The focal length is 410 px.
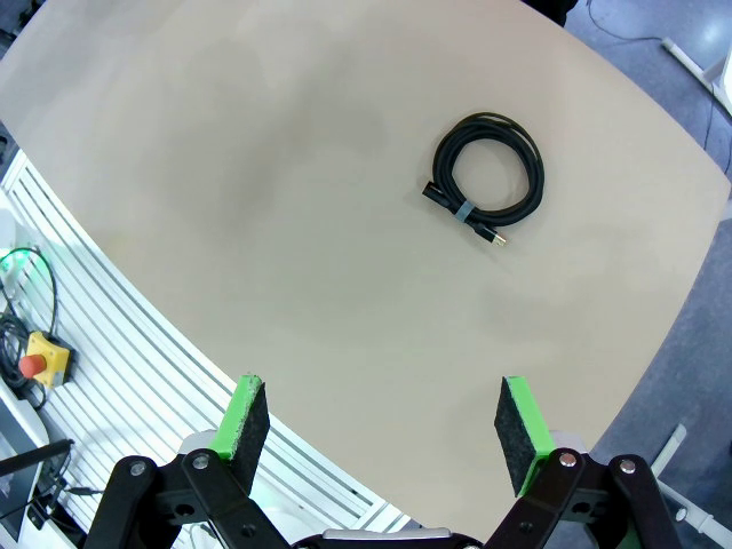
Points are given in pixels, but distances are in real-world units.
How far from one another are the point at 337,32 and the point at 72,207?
422 millimetres

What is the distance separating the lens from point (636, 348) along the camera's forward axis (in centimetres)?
40.3

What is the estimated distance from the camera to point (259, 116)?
0.450m

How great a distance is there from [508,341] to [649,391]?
1.218m

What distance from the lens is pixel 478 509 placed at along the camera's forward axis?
1.334 ft

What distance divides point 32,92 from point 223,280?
0.535 metres

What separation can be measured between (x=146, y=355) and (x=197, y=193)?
0.304 metres

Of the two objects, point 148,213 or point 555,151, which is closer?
point 555,151

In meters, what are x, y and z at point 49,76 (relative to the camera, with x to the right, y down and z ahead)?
(-0.539, -0.350, 0.489)

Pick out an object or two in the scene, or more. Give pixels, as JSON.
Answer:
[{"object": "light band", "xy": [460, 213]}]

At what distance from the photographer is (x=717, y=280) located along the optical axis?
3.959ft

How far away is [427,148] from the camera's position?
0.434 metres

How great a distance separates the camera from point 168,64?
1.531 ft

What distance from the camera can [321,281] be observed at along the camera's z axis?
1.420ft

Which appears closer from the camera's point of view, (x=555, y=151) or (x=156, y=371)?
(x=555, y=151)

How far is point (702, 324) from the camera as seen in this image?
120.5cm

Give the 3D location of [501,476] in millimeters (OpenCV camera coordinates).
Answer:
(147, 213, 408)

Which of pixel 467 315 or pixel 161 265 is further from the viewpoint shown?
pixel 161 265
